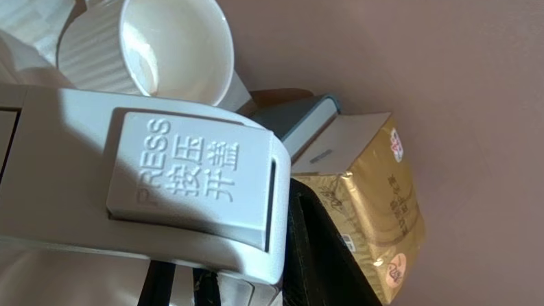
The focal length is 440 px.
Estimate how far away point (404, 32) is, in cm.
31.8
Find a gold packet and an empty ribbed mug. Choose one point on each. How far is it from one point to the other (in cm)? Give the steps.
Gold packet: pixel (376, 205), depth ≈ 34.1 cm
Empty ribbed mug: pixel (157, 40), depth ≈ 32.7 cm
Offset in the image plane ≈ 20.7 cm
Depth offset = 34.1 - 32.7 = 1.4 cm
Distance = sqrt(offset in the image plane^2 + depth offset^2) = sqrt(20.7^2 + 1.4^2) = 20.7 cm
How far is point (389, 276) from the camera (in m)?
0.361
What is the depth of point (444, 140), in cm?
37.5
